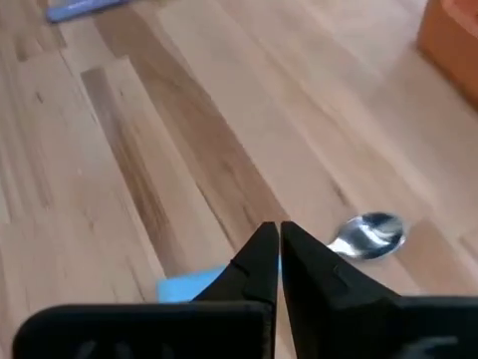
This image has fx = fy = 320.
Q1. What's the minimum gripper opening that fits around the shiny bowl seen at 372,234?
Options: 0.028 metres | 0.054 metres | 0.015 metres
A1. 0.028 metres

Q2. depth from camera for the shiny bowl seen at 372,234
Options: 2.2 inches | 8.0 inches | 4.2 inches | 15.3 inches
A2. 8.0 inches

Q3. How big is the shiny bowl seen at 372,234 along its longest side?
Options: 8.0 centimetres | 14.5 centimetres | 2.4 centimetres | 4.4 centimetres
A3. 4.4 centimetres

